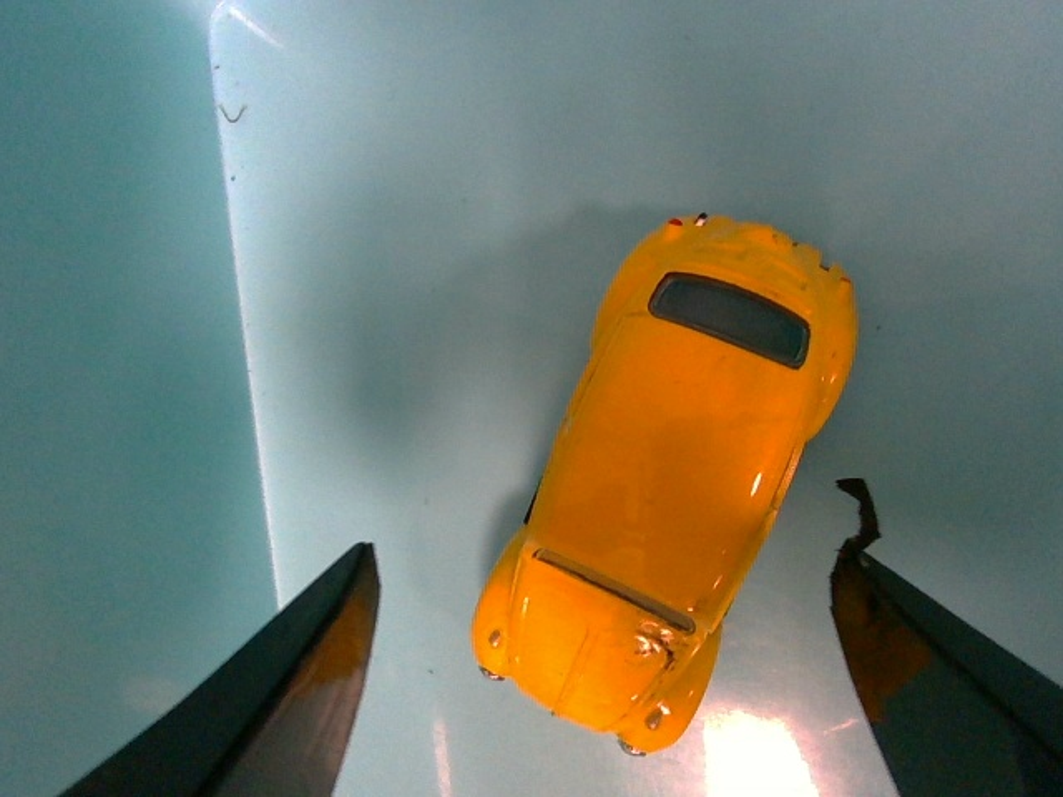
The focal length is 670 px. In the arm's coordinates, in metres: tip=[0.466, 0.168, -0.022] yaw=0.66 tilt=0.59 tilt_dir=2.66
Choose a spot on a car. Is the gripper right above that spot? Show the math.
Car: at (724, 332)
Where the gripper would land: (589, 547)
Gap right in the image ~ 0.019 m
Gap up in the image ~ 0.033 m
Image right, in the arm's axes = (cos(yaw), sin(yaw)) = (cos(0.66), sin(0.66)) = (0.790, 0.613)
Image up, in the arm's axes = (-sin(yaw), cos(yaw)) = (-0.613, 0.790)
Move = gap right * image right + gap up * image up = 0.019 * (0.790, 0.613) + 0.033 * (-0.613, 0.790) = (-0.005, 0.038) m
Goal = tip + move = (0.466, 0.168) + (-0.005, 0.038) = (0.461, 0.206) m
Length of the move = sqrt((-0.005)**2 + 0.038**2) = 0.038 m
Lined up (within 0.02 m)? 0.038 >= 0.02, so no
